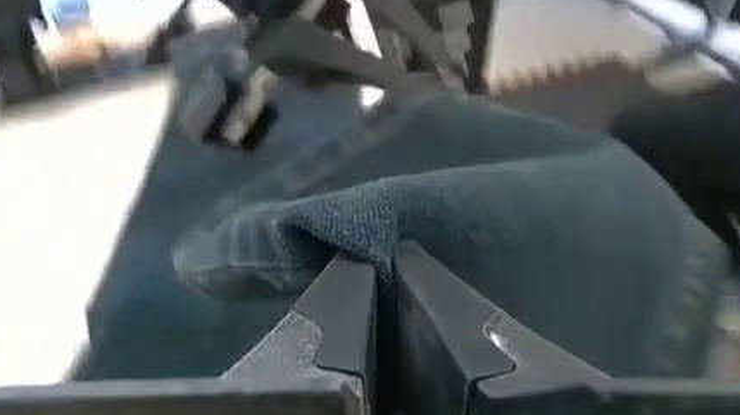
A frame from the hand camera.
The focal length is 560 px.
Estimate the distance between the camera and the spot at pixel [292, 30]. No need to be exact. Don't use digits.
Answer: Twenty-six centimetres.
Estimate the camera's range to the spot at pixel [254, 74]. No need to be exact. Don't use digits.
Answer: Twenty-seven centimetres.
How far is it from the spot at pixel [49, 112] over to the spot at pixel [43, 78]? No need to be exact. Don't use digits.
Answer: Four centimetres.
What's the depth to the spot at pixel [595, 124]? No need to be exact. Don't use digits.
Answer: One hundred seventy-two centimetres.
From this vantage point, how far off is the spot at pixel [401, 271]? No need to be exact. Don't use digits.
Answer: Nine centimetres.
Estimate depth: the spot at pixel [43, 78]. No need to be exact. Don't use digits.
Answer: Fifty-eight centimetres.
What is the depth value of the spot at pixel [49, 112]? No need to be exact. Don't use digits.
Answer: Sixty centimetres.
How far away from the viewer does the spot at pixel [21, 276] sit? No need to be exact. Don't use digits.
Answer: Forty-four centimetres.
